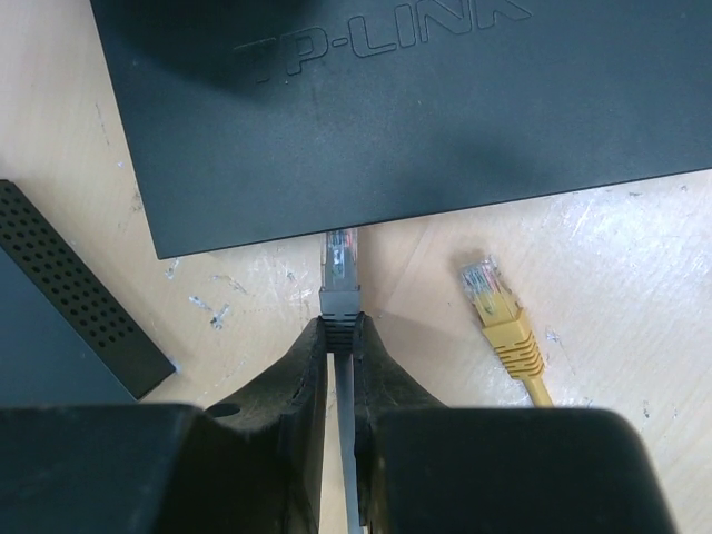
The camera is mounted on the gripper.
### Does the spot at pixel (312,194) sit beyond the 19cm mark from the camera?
No

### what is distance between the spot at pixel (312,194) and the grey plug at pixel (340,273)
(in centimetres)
2.6

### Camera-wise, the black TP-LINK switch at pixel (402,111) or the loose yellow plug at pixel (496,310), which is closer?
black TP-LINK switch

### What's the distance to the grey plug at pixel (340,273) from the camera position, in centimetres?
13.9

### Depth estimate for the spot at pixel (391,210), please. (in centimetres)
12.8

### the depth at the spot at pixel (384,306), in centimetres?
15.8

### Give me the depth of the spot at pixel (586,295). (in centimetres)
14.7

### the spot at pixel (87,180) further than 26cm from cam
No

